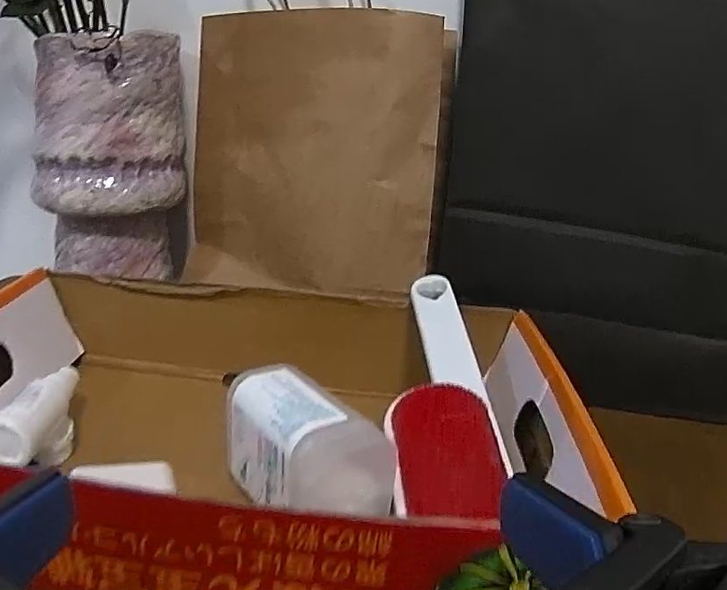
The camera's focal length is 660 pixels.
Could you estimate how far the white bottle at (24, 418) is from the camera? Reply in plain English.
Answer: The depth is 28.1 cm.
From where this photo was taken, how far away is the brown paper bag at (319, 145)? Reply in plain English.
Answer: Maybe 49.2 cm.
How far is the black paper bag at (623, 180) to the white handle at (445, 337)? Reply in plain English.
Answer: Best guess: 17.7 cm.
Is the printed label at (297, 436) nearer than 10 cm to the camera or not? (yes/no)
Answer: No
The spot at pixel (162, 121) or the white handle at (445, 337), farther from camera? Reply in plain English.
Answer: The spot at pixel (162, 121) is further.
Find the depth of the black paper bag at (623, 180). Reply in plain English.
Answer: It's 42.1 cm away.
